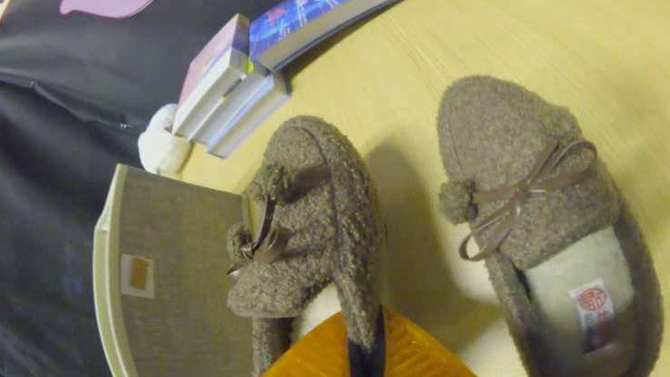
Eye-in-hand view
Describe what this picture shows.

A pair of fuzzy brown shoes with bows and pom-poms lies on a pale wooden surface near a grey fabric box and some books, with an orange gripper at the bottom edge.

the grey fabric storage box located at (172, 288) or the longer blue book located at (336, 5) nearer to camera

The grey fabric storage box is closer to the camera.

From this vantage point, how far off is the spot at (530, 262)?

It's roughly 11.4 centimetres from the lens.

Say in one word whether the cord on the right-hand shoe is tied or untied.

Tied

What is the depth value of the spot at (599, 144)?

Looks like 14.7 centimetres.

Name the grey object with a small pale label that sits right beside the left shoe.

a fabric storage box

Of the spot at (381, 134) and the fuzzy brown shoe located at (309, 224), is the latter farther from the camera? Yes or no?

No

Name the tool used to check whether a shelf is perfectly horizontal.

a spirit level

